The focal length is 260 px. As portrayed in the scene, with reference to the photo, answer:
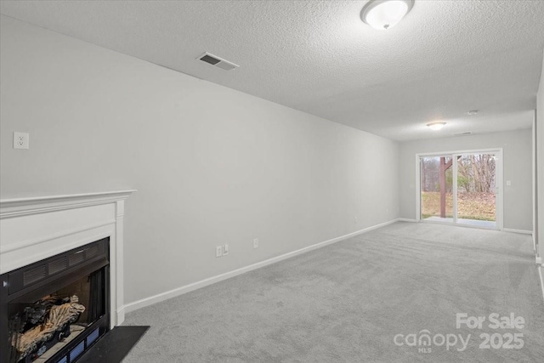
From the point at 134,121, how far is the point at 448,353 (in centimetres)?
334

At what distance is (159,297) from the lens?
277 centimetres

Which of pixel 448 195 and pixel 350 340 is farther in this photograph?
pixel 448 195

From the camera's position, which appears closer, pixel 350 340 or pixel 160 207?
pixel 350 340

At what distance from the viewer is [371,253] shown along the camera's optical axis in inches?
176

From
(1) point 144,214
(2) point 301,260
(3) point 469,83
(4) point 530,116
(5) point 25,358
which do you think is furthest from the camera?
(4) point 530,116

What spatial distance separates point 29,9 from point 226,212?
2537 mm

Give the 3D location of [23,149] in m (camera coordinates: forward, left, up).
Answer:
(2.02, 1.92, 0.25)

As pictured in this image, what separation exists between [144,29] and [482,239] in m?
6.91

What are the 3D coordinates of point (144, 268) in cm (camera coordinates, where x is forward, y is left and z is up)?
(267, 131, -89)

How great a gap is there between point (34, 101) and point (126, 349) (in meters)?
2.06

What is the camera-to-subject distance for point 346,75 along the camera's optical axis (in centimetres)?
308

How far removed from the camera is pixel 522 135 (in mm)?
6176

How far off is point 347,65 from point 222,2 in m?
1.53

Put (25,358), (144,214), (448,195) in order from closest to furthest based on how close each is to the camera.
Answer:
(25,358), (144,214), (448,195)

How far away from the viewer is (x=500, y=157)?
645cm

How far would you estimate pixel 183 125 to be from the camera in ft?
9.82

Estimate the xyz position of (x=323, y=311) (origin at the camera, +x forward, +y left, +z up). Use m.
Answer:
(2.55, -0.50, -1.27)

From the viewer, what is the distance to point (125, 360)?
6.19 ft

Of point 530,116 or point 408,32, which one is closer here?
point 408,32

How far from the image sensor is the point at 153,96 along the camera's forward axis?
2760 millimetres

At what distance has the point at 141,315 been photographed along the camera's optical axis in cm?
250

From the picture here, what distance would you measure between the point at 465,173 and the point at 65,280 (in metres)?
8.67
